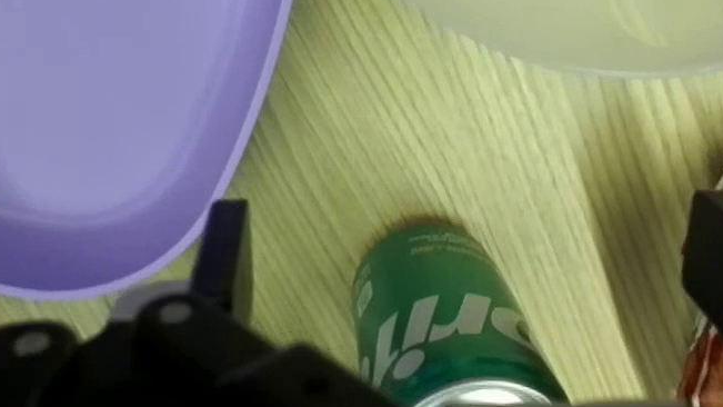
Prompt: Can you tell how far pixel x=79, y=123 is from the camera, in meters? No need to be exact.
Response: 0.28 m.

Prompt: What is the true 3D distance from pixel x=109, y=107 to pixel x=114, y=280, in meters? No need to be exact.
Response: 0.06 m.

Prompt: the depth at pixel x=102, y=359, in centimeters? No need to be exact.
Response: 11 cm.

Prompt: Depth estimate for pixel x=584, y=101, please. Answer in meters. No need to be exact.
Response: 0.29 m.

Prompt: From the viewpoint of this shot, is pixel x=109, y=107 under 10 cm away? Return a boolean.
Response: False

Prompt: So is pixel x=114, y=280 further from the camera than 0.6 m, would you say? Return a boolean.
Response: False

